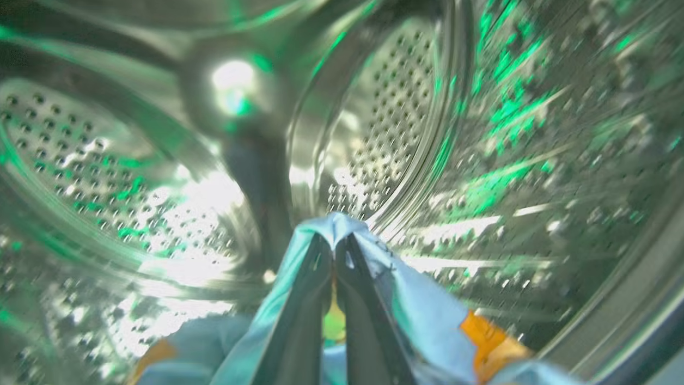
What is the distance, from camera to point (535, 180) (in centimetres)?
23.0

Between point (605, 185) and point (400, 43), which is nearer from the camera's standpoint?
point (605, 185)

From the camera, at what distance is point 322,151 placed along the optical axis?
0.329 meters

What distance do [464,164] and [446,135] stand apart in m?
0.044

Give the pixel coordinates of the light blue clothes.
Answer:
(423, 308)

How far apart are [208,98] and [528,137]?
314 millimetres

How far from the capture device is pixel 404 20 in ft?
0.888

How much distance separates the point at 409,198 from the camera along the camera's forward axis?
37.5 centimetres

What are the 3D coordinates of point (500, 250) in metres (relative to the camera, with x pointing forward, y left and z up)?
(0.249, -0.148, -0.055)

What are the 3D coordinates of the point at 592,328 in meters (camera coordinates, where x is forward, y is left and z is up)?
(0.115, -0.112, -0.061)

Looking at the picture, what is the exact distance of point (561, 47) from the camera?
19.7 cm

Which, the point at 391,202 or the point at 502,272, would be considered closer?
the point at 502,272

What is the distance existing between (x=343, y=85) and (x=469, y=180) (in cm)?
18.1

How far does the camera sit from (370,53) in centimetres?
28.5

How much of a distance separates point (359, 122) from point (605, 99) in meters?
0.220

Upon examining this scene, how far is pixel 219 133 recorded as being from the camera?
29.3 centimetres

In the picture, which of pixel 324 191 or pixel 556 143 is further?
pixel 324 191

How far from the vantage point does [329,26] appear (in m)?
0.253
